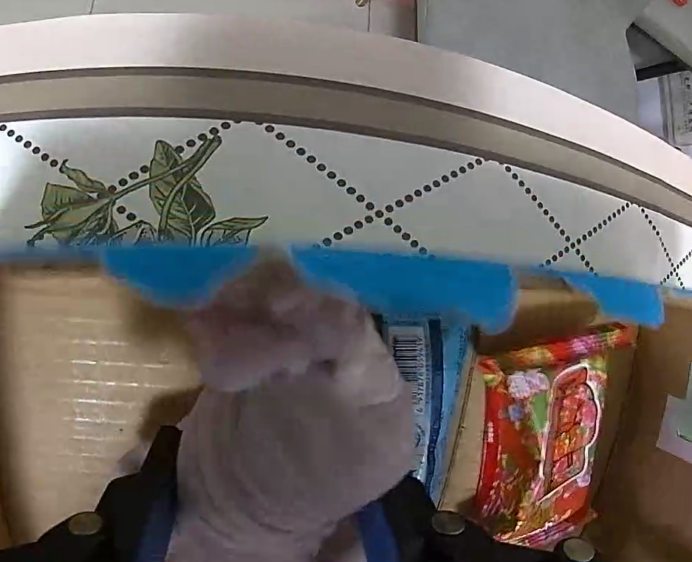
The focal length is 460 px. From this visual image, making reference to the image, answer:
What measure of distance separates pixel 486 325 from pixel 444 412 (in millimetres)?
38

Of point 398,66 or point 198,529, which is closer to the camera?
point 198,529

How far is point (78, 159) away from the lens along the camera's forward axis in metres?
0.14

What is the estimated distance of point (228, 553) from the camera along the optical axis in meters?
0.09

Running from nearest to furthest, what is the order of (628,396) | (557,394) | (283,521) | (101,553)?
(101,553), (283,521), (557,394), (628,396)

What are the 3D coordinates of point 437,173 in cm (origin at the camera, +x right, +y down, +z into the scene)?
(3.8, -4.4, 17.9)

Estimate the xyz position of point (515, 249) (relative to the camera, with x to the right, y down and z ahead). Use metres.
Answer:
(0.077, -0.015, 0.195)

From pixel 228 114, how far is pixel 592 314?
18.2 centimetres

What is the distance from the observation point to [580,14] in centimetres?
53.4

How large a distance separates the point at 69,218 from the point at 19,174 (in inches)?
1.10

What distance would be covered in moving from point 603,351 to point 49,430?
22.9 centimetres

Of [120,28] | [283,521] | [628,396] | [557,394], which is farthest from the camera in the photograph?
[628,396]

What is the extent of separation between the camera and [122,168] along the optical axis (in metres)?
0.15

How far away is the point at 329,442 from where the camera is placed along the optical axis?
0.09 meters

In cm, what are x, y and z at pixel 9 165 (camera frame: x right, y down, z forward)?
(-12.3, -4.7, 13.2)

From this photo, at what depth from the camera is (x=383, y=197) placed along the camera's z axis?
17.5 cm

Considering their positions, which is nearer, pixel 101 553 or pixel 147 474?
pixel 101 553

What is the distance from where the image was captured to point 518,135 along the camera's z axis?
18.7 cm

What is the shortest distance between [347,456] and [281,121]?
4.80 inches

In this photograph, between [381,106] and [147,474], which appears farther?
[381,106]

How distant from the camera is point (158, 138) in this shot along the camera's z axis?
14.8cm

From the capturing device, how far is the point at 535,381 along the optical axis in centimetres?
15.8

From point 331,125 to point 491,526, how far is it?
0.582 ft
